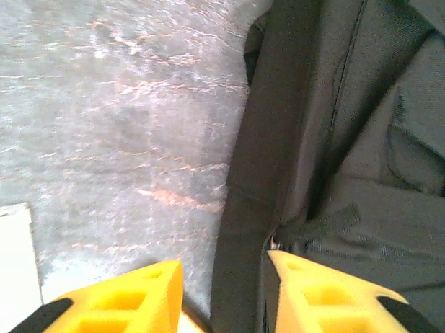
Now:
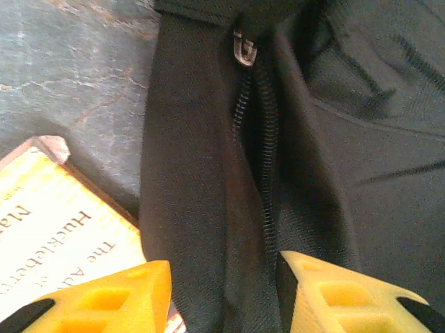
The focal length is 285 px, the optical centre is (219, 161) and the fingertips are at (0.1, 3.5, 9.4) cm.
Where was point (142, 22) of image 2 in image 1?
[213, 202]
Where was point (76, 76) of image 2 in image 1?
[175, 236]
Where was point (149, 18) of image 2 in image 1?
[217, 199]
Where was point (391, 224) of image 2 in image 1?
out of view
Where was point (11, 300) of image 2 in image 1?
out of view
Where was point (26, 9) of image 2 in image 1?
[154, 206]
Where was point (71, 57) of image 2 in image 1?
[173, 226]
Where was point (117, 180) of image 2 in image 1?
[193, 296]
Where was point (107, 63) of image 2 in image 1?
[192, 227]
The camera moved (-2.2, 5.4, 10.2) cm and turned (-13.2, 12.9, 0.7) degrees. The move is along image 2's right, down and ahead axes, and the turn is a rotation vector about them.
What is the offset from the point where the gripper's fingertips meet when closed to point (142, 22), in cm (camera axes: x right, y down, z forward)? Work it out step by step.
Match in image 1: (213, 202)
Lens distortion: small
Without the rotation = (213, 202) rotated by (13.2, -12.9, -0.7) degrees = (147, 136)
Parallax in y = 136 - 22 = 114 px
Pixels from centre = 136 - 161 = -25 px
Depth = (focal length · move down - pixels from centre · move ahead) / parallax = (285 · 5.4 - (-25) · 10.2) / 114 = (1539 - (-255)) / 114 = 1794 / 114 = 15.7 cm
Right of the camera = (x - centre x) · depth / focal length = (142 - 219) · 15.7 / 285 = -4.2 cm
Down from the camera = (y - centre y) · depth / focal length = (22 - 161) · 15.7 / 285 = -7.7 cm
From the fingertips = (right, down, depth) - fingertips = (-4.2, -7.7, 15.7) - (0.1, 3.5, 9.4) = (-4.3, -11.2, 6.3) cm
If I closed now, would that point be between the fingertips? no
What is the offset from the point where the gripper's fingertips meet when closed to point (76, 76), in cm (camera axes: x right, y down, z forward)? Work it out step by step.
Match in image 1: (175, 236)
Lens distortion: small
Without the rotation = (175, 236) rotated by (13.2, -12.9, -0.7) degrees = (109, 172)
Parallax in y = 172 - 76 = 96 px
Pixels from centre = 172 - 161 = 11 px
Depth = (focal length · move down - pixels from centre · move ahead) / parallax = (285 · 5.4 - 11 · 10.2) / 96 = (1539 - 112.2) / 96 = 1426.8 / 96 = 14.9 cm
Right of the camera = (x - centre x) · depth / focal length = (76 - 219) · 14.9 / 285 = -7.5 cm
Down from the camera = (y - centre y) · depth / focal length = (76 - 161) · 14.9 / 285 = -4.4 cm
From the fingertips = (right, down, depth) - fingertips = (-7.5, -4.4, 14.9) - (0.1, 3.5, 9.4) = (-7.6, -7.9, 5.5) cm
If I closed now, would that point be between the fingertips? no
